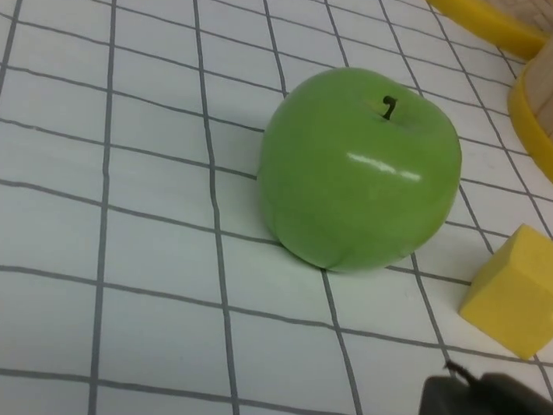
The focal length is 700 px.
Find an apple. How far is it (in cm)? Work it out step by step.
Pixel: (362, 143)
Edges: (266, 129), (444, 218)
Size in pixels = √((444 − 266)² + (218 − 129)²) = 199 px
True size ≈ 7.5 cm
Depth = focal length × true size / size in pixels = 700 × 7.5 / 199 = 26.4 cm
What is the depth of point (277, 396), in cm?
24.4
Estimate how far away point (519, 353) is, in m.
0.300
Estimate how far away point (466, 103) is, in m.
0.444
